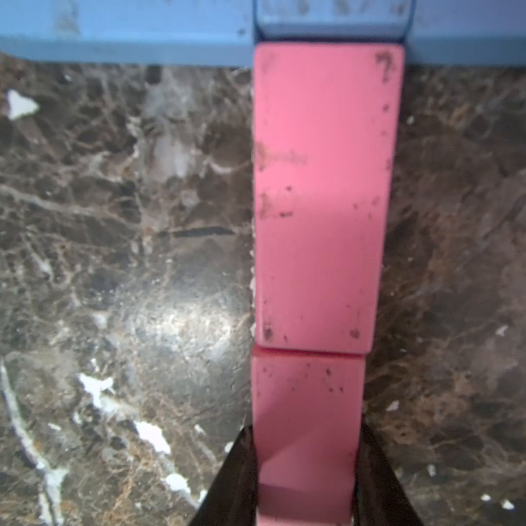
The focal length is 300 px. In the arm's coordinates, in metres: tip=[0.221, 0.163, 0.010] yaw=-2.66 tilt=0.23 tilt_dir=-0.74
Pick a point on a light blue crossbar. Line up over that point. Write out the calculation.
Light blue crossbar: at (102, 27)
Going straight down, the gripper lands at: (303, 438)
Error right in the picture ≈ -0.038 m
Error up in the picture ≈ 0.101 m
Picture right, in the arm's axes = (cos(yaw), sin(yaw)) = (cos(-2.66), sin(-2.66)) = (-0.886, -0.463)
Picture up, in the arm's axes = (-sin(yaw), cos(yaw)) = (0.463, -0.886)
Move = error right × picture right + error up × picture up = -0.038 × (-0.886, -0.463) + 0.101 × (0.463, -0.886) = (0.080, -0.072) m
Goal = tip + move = (0.221, 0.163) + (0.080, -0.072) = (0.301, 0.091) m
Distance to move = √(0.080² + (-0.072)²) = 0.108 m
Lined up before the move (within 0.02 m)? 0.108 ≥ 0.02, so no
